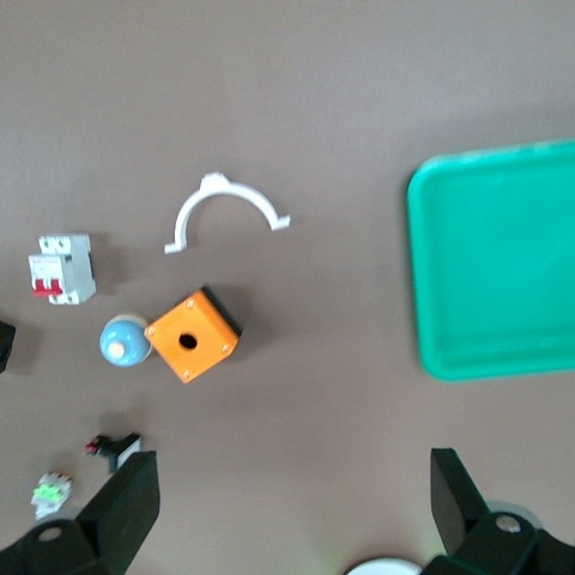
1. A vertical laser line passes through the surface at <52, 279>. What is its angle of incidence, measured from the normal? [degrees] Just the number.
13
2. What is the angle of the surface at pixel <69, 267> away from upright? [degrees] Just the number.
1
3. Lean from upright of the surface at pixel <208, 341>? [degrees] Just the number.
88
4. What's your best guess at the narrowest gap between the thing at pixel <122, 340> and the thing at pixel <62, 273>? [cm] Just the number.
3.6
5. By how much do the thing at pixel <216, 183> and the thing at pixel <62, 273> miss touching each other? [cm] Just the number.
9.5
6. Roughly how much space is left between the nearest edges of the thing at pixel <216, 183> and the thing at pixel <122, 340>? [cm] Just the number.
9.4
